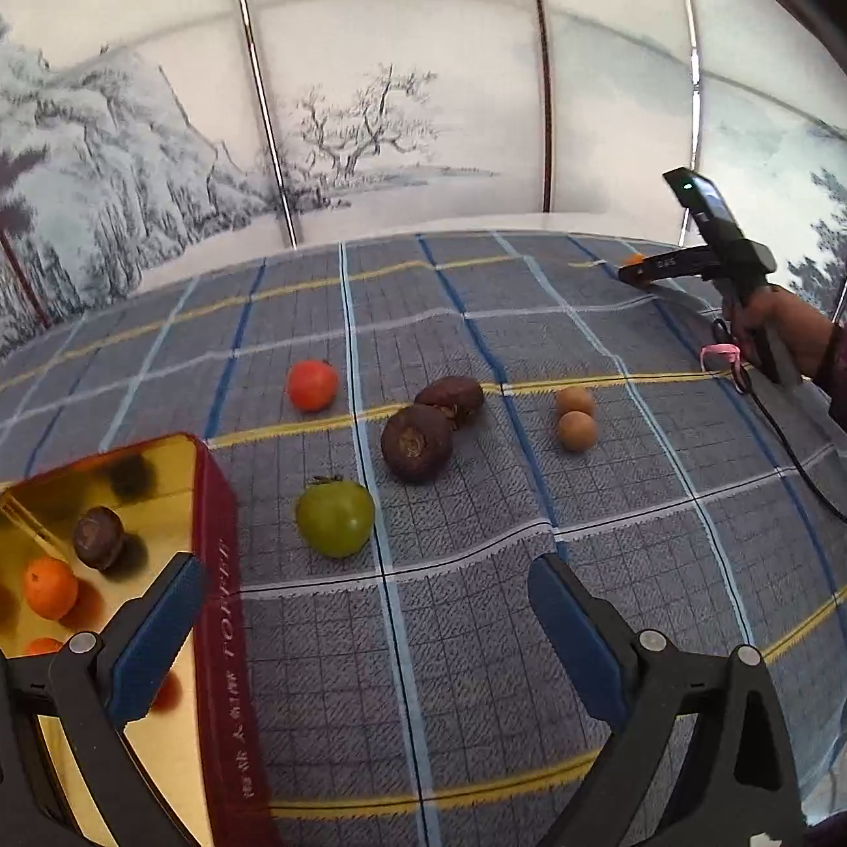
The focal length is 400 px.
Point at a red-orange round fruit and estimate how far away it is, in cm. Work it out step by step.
Pixel: (312, 386)
Edge pixels: (286, 386), (341, 386)
Size in pixels = 341 - 286 = 55 px
Actual size ≈ 3.6 cm
Distance = focal length · actual size / size in pixels = 400 · 3.6 / 55 = 26.2 cm
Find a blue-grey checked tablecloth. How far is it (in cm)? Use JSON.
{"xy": [500, 650], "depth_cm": 15.1}
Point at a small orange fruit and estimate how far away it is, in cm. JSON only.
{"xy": [48, 588], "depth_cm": 16.2}
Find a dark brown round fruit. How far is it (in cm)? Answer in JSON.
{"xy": [98, 538], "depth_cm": 19.0}
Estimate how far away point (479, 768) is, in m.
0.118
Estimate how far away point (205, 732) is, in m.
0.101
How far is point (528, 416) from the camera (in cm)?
24.3
